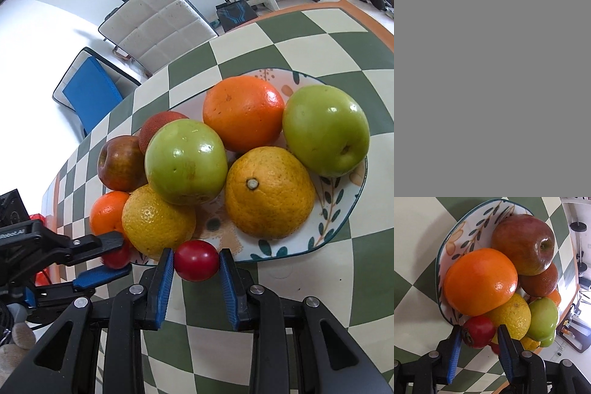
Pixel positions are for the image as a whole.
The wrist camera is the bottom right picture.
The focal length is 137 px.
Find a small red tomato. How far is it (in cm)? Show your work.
Position in the image: (479, 334)
Opposite edges: (463, 340), (492, 323)
Apparent size = sqrt((492 - 463)^2 + (340 - 323)^2) = 34 px
Real size ≈ 2.9 cm
Depth = focal length * real size / apparent size = 137 * 2.9 / 34 = 11.7 cm
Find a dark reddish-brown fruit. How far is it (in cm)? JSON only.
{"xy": [541, 282], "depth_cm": 14.9}
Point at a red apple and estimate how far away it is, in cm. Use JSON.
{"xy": [523, 245], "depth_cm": 10.2}
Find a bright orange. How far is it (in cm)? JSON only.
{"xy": [480, 281], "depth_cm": 9.2}
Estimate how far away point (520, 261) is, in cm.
11.2
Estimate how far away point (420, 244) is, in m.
0.111
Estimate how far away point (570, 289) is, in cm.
36.4
